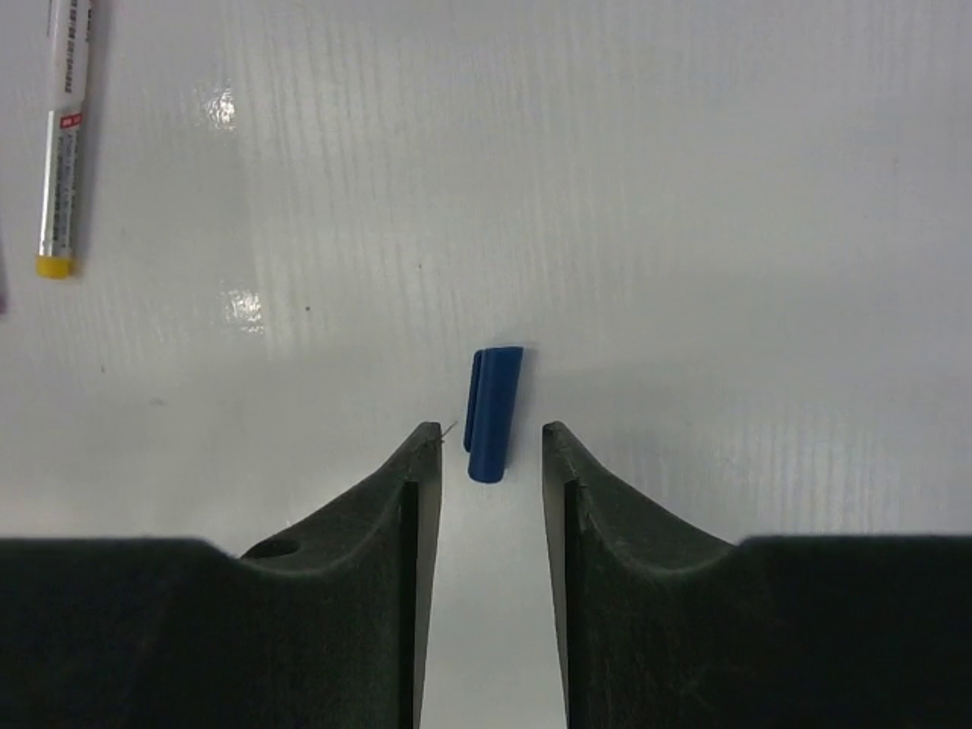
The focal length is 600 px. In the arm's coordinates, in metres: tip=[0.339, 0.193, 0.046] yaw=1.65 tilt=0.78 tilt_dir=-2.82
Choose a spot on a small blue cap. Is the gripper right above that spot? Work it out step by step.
Small blue cap: at (494, 365)
Spot straight below the gripper: (510, 416)
Error right in the image ≈ -0.004 m
Error up in the image ≈ 0.015 m
Image right, in the arm's axes = (cos(yaw), sin(yaw)) = (cos(1.65), sin(1.65)) = (-0.079, 0.997)
Image up, in the arm's axes = (-sin(yaw), cos(yaw)) = (-0.997, -0.079)
Move = error right * image right + error up * image up = -0.004 * (-0.079, 0.997) + 0.015 * (-0.997, -0.079) = (-0.015, -0.005) m
Target = tip + move = (0.339, 0.193) + (-0.015, -0.005) = (0.324, 0.188) m
Length of the move = sqrt((-0.015)^2 + (-0.005)^2) = 0.016 m
Lined up (within 0.02 m)? 0.016 < 0.02, so yes
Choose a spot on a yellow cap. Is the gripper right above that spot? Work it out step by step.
Yellow cap: at (52, 266)
Spot straight below the gripper: (510, 416)
Error right in the image ≈ -0.155 m
Error up in the image ≈ 0.044 m
Image right, in the arm's axes = (cos(yaw), sin(yaw)) = (cos(1.65), sin(1.65)) = (-0.079, 0.997)
Image up, in the arm's axes = (-sin(yaw), cos(yaw)) = (-0.997, -0.079)
Move = error right * image right + error up * image up = -0.155 * (-0.079, 0.997) + 0.044 * (-0.997, -0.079) = (-0.032, -0.158) m
Target = tip + move = (0.339, 0.193) + (-0.032, -0.158) = (0.307, 0.035) m
Length of the move = sqrt((-0.032)^2 + (-0.158)^2) = 0.161 m
Lined up (within 0.02 m)? 0.161 >= 0.02, so no
